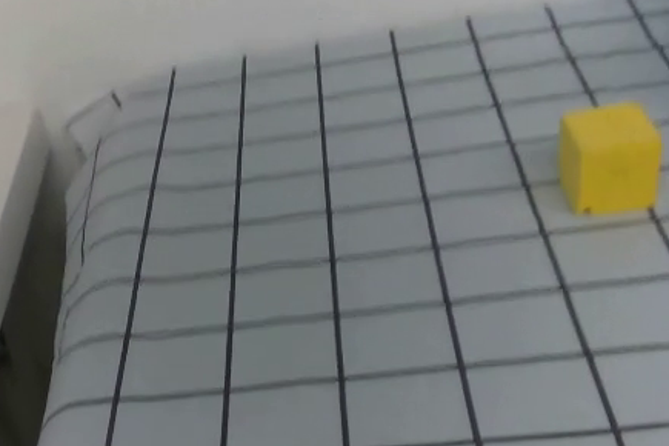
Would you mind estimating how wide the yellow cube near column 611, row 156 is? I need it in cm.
4.7 cm
